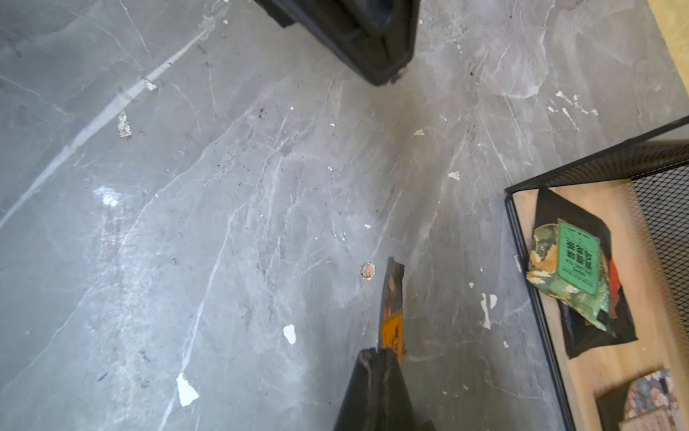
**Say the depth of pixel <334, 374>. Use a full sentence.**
Seen from the camera, pixel <334, 374> lies at a depth of 17.2 centimetres.

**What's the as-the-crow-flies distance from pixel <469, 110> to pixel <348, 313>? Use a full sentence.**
Pixel <348, 313> lies at a distance from pixel <469, 110> of about 19.3 centimetres.

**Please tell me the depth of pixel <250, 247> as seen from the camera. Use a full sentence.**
The depth at pixel <250, 247> is 17.7 centimetres.

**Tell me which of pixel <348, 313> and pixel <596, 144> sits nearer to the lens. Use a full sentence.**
Weighing pixel <348, 313> against pixel <596, 144> for camera distance, the nearer is pixel <348, 313>.

